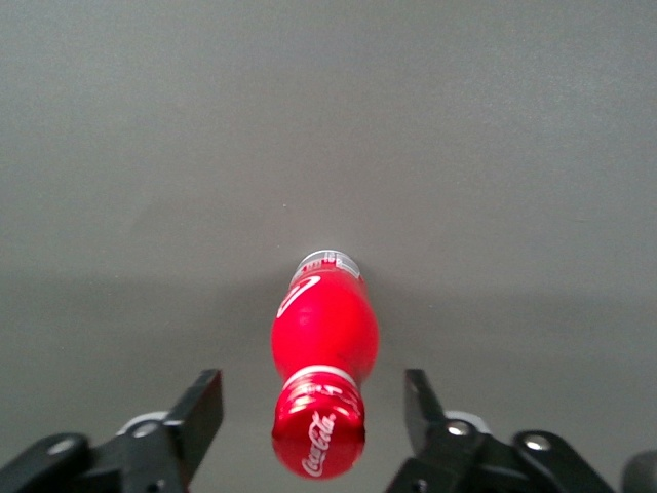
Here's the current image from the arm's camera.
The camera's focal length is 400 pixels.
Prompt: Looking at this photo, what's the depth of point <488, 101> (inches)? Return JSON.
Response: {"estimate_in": 10.7}

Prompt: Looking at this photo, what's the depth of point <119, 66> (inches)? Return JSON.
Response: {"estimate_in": 10.3}

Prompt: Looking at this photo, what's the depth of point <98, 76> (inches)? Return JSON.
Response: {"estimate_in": 10.4}

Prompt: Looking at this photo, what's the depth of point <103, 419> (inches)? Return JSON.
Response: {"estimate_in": 11.8}

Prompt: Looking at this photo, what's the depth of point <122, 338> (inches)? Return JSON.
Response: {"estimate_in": 11.5}

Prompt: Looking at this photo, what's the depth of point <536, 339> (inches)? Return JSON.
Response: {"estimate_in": 11.8}

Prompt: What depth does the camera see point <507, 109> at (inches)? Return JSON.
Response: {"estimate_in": 10.8}

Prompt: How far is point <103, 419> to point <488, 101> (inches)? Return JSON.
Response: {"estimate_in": 14.5}

